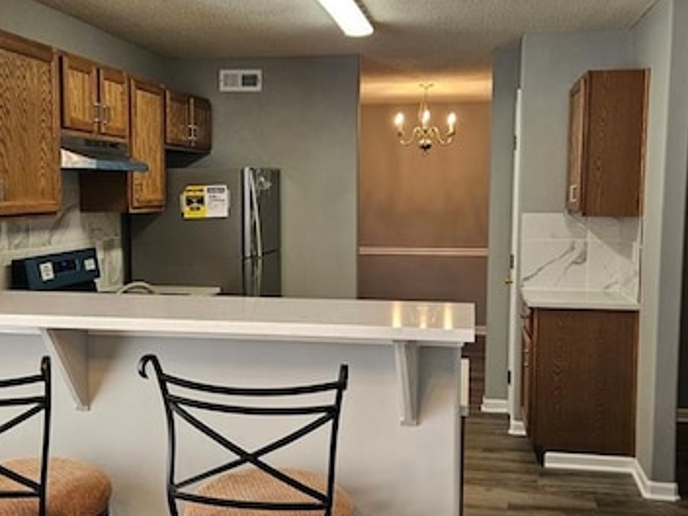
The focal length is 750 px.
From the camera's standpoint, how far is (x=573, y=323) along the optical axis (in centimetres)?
408

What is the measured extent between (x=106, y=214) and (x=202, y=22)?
1273mm

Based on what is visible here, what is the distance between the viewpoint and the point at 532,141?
4650mm

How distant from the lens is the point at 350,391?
6.85 ft

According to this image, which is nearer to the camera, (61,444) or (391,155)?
(61,444)

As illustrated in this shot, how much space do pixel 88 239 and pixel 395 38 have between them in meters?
2.18

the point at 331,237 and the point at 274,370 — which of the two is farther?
the point at 331,237

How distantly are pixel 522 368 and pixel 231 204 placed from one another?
2074mm

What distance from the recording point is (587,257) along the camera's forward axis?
4.62m

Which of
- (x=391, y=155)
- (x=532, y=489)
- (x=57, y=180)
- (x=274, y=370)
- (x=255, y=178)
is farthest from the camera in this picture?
(x=391, y=155)

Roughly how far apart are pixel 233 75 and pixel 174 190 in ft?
3.57

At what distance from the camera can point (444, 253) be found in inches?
321

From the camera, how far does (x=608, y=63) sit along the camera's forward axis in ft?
14.9

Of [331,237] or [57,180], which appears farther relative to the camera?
[331,237]

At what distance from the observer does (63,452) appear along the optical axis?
2.22 m

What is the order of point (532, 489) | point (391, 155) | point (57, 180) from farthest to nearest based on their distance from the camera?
point (391, 155), point (532, 489), point (57, 180)

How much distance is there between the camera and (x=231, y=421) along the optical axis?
214 cm

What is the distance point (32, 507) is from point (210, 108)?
3.83 metres

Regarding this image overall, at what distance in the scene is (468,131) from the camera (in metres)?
7.89

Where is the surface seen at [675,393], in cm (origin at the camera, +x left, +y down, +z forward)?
(-160, 66, 374)

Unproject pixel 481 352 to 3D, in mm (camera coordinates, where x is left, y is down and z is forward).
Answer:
(-1302, 900, 7219)

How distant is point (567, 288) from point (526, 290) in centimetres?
25

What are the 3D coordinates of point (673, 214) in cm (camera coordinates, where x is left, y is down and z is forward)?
(-155, -21, 363)
